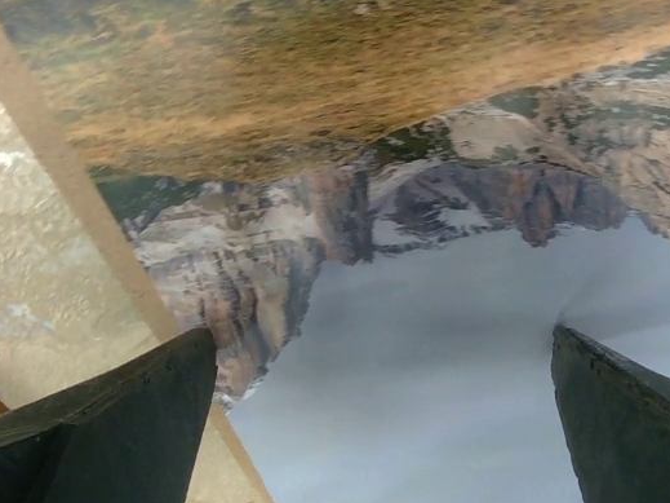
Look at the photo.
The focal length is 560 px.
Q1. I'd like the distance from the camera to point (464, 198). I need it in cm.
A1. 12.6 centimetres

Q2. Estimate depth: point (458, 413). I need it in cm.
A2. 16.0 centimetres

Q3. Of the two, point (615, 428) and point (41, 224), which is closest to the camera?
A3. point (615, 428)

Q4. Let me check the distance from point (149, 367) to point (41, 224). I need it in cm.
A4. 5.1 centimetres

